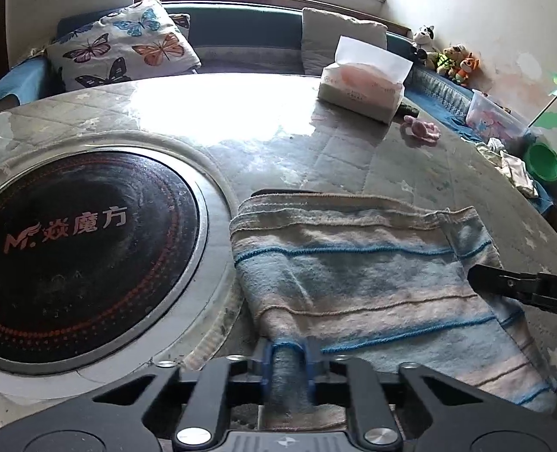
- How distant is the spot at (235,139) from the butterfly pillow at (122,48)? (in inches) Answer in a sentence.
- The 3D distance between the butterfly pillow at (122,48) and the spot at (235,139) comes to 48.8 in.
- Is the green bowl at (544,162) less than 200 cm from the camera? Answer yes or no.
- Yes.
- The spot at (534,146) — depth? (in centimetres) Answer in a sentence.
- Looking through the camera, the spot at (534,146) is about 133.7 cm away.
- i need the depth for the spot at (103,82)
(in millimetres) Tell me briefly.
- The spot at (103,82) is at a depth of 1109 mm.
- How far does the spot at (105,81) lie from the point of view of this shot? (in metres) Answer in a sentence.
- The camera sees the spot at (105,81) at a depth of 1.116 m.
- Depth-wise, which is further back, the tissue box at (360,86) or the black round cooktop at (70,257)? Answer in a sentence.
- Out of the tissue box at (360,86) and the black round cooktop at (70,257), the one further from the camera is the tissue box.
